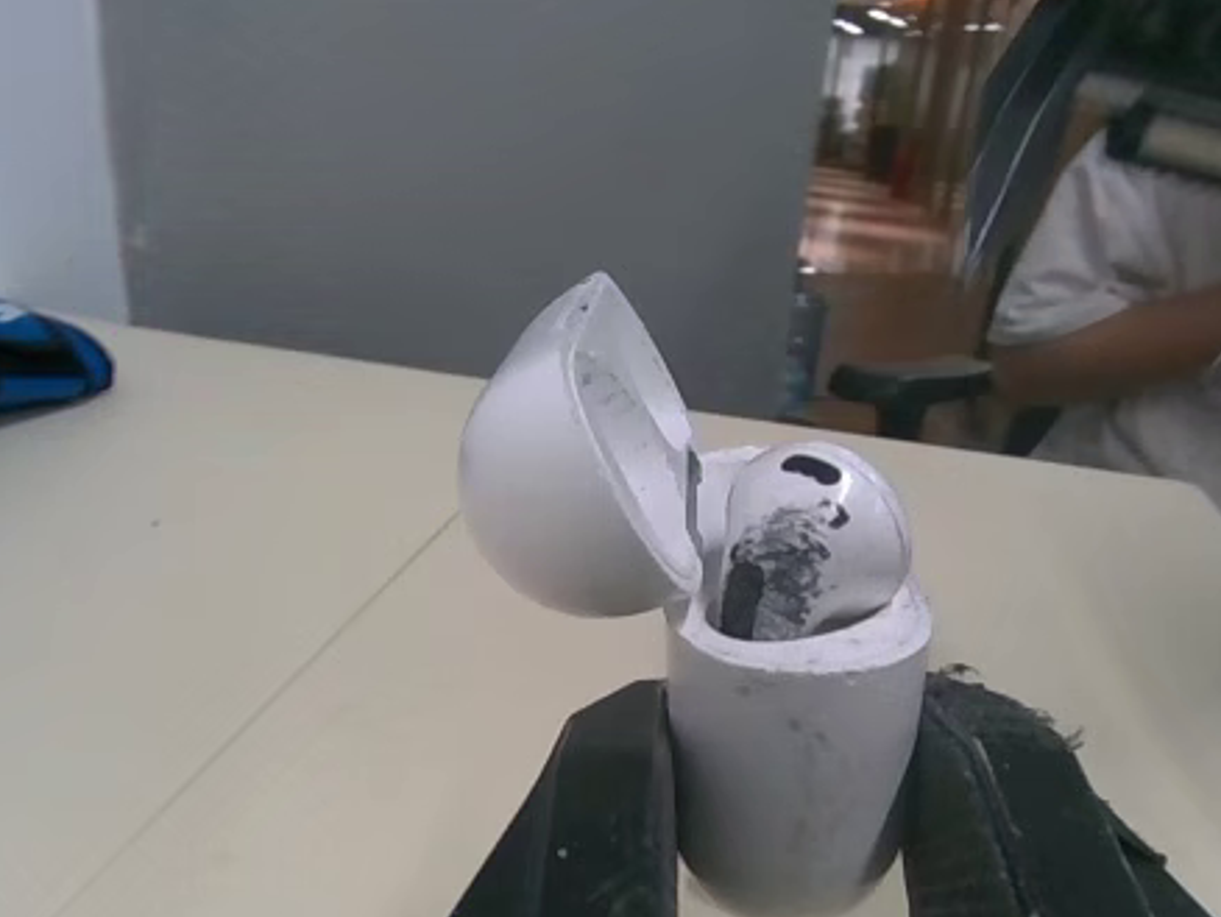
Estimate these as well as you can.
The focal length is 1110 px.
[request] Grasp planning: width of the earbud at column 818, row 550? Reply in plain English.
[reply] The earbud at column 818, row 550: about 13 mm.
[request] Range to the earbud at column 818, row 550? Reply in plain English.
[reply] Maybe 78 mm.
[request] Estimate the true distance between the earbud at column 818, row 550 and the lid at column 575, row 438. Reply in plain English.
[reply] Around 19 mm, point to point.
